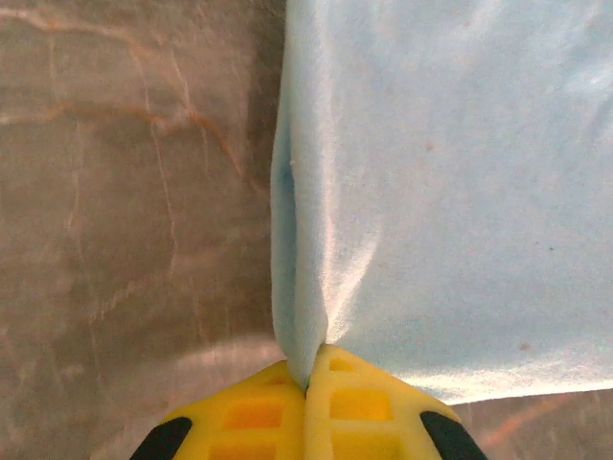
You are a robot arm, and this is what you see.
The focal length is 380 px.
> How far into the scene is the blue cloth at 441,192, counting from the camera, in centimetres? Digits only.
11.7
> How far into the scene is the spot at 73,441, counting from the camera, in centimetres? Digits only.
10.1
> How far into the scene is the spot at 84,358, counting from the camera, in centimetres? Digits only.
9.7
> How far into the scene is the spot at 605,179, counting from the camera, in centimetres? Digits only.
13.2
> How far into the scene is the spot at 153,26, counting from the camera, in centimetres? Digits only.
8.7
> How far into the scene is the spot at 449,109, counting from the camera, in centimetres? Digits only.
11.2
